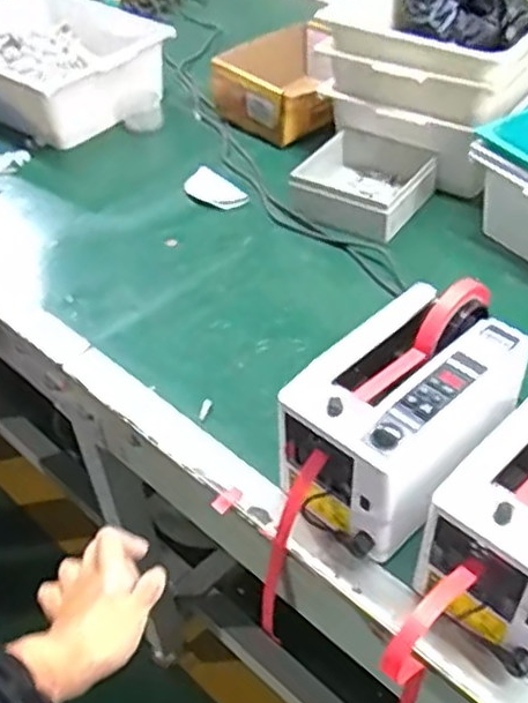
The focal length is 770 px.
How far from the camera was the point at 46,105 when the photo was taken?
1232 mm

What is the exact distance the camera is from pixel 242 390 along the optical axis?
0.886 metres

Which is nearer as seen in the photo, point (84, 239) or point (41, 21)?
point (84, 239)

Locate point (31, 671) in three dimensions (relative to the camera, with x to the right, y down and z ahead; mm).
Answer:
(-141, 194, 454)

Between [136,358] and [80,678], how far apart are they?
49.1 cm

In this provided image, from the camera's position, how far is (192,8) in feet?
5.364

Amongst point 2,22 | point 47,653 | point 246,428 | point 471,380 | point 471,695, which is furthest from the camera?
point 2,22

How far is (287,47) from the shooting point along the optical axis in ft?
4.470

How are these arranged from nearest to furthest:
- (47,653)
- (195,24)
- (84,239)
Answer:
1. (47,653)
2. (84,239)
3. (195,24)

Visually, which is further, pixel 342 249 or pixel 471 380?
pixel 342 249

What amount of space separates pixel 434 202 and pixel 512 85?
0.177 m

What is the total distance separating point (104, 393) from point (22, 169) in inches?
20.58

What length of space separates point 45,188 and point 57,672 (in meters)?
0.890

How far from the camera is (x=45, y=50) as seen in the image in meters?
1.391

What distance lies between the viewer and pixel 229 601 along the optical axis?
1.321m

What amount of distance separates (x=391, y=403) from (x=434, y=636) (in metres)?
0.197

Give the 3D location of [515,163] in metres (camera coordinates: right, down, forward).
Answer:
(0.309, -0.229, 0.956)

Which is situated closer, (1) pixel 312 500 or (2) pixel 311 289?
(1) pixel 312 500

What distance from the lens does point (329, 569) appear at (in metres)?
0.679

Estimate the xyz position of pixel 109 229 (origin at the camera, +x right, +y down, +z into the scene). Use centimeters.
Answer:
(-22.1, -17.3, 113.1)

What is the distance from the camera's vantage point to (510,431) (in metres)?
0.624

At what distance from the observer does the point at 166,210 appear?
3.768 ft

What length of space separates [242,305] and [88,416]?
23.6 cm
